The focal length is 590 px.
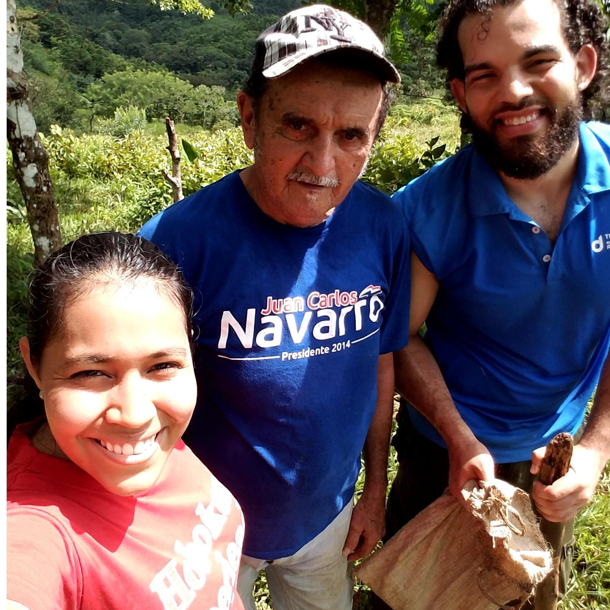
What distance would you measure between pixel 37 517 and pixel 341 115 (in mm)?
1003

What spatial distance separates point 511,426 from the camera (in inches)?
73.6

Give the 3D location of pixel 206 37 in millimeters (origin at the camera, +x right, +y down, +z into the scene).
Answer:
(-3044, -8258, 18001)

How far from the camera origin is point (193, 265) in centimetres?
142

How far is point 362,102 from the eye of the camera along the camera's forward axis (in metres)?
1.36

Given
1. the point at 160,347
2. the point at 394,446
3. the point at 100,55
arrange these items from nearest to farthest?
1. the point at 160,347
2. the point at 394,446
3. the point at 100,55

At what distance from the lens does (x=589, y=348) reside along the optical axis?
179cm

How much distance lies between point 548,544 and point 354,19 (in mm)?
1388

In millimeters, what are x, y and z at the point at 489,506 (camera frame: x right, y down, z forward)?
(452, 493, 1448)

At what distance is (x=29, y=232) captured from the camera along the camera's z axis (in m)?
6.45

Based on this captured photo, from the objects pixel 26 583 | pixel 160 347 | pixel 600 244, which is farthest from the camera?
pixel 600 244

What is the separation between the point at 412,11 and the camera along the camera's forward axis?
139 inches

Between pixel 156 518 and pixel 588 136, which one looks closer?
pixel 156 518

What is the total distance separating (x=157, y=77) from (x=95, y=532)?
21.3 meters

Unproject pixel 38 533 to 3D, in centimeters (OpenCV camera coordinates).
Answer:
(-42, 36, 94)

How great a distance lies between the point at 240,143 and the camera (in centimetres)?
1051

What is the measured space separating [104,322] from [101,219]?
6.60m

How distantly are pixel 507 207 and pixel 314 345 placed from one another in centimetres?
69

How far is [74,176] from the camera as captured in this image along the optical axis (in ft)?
32.7

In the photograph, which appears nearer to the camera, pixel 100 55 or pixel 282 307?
pixel 282 307

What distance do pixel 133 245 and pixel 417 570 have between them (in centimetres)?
128

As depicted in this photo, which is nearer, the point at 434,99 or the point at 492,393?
the point at 492,393

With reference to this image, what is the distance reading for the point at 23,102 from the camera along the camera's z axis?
3.35 metres
